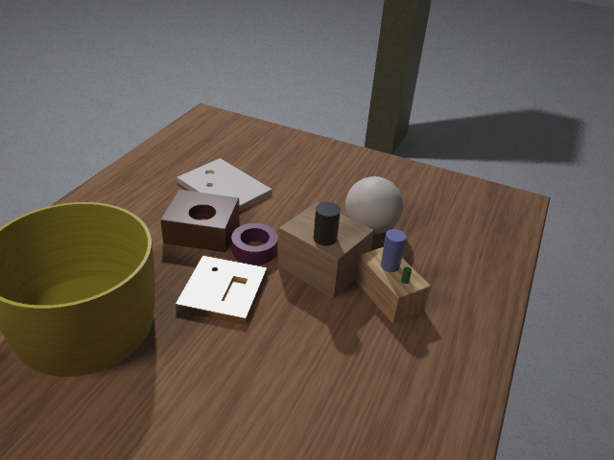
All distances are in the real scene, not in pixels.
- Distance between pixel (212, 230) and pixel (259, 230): 54 millimeters
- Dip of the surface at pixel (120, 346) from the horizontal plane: 82 deg
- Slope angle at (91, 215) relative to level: 89 deg
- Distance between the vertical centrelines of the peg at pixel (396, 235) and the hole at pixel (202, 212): 214 millimeters
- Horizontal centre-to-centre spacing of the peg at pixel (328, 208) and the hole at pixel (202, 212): 146 millimeters
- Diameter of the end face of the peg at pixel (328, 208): 24 millimeters
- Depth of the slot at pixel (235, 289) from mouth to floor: 5 millimeters
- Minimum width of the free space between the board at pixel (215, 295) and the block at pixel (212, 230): 21 millimeters
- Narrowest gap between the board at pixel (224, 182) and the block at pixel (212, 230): 5 millimeters
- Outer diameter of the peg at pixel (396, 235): 20 millimeters
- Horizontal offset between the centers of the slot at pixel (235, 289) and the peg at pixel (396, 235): 156 millimeters
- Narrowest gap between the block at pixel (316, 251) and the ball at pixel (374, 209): 28 millimeters
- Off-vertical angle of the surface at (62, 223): 1 deg
